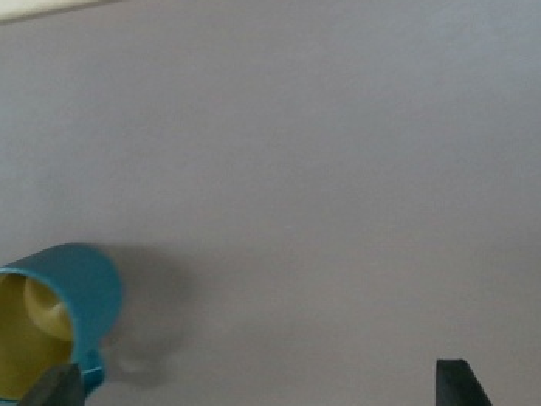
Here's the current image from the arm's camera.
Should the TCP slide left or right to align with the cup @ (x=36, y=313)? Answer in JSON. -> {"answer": "left"}
